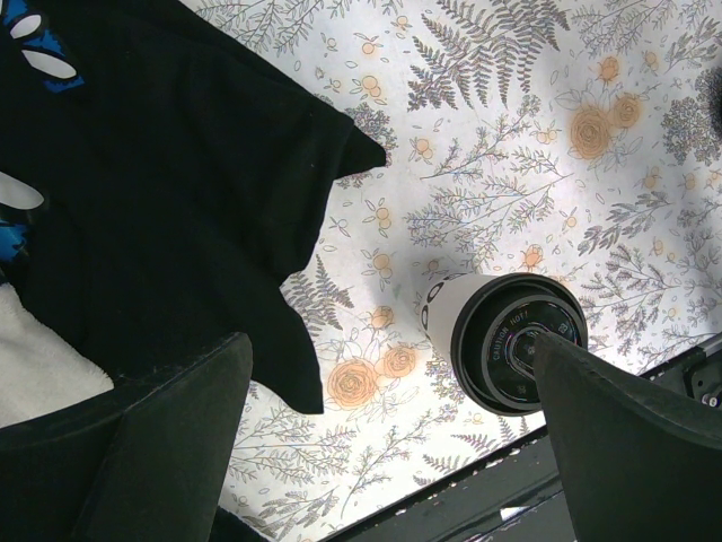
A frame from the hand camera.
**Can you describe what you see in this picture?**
A paper cup with a black lid and a black piece of fabric with blue and white print lie on a white surface patterned with ferns and orange flowers, with dark gripper fingers at the bottom corners.

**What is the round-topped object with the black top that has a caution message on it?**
A disposable hot drink cup

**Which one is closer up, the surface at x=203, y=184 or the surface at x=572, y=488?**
the surface at x=572, y=488

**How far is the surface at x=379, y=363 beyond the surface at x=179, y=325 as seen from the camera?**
0.069 meters

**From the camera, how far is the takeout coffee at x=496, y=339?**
0.270 meters

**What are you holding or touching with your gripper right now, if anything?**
My gripper doesn't appear to be holding anything, though its right finger is close to or overlapping the cup in view.

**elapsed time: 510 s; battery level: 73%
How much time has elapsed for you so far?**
510 seconds have elapsed.

